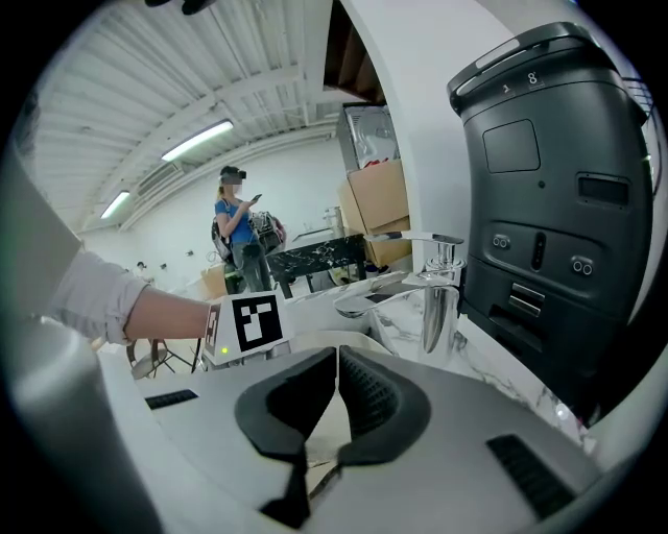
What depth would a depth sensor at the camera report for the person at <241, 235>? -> The depth of the person at <241, 235> is 1269 millimetres.
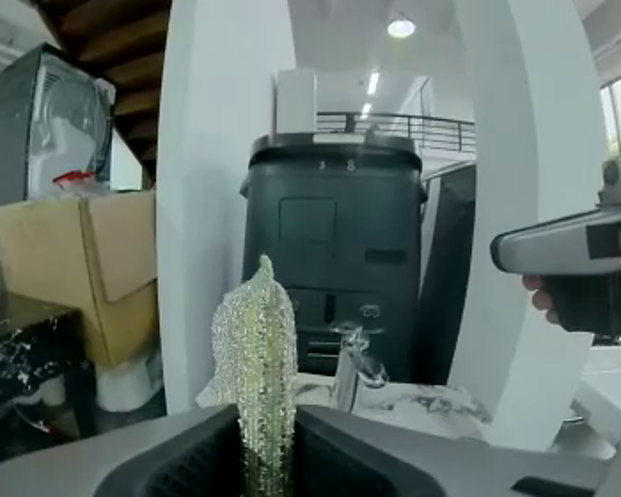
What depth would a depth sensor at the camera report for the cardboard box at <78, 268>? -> The depth of the cardboard box at <78, 268> is 505 millimetres.
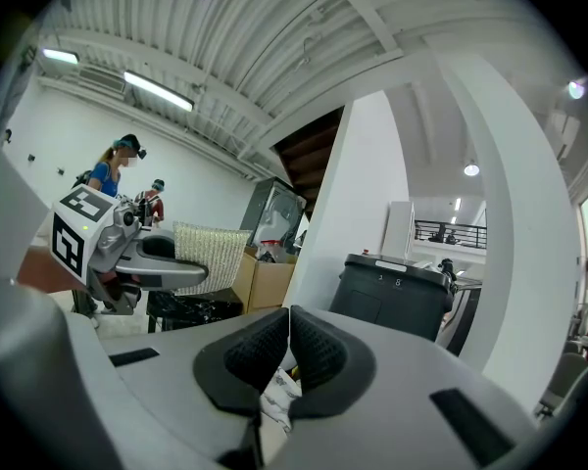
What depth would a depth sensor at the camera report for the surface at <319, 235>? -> The depth of the surface at <319, 235> is 889 millimetres.
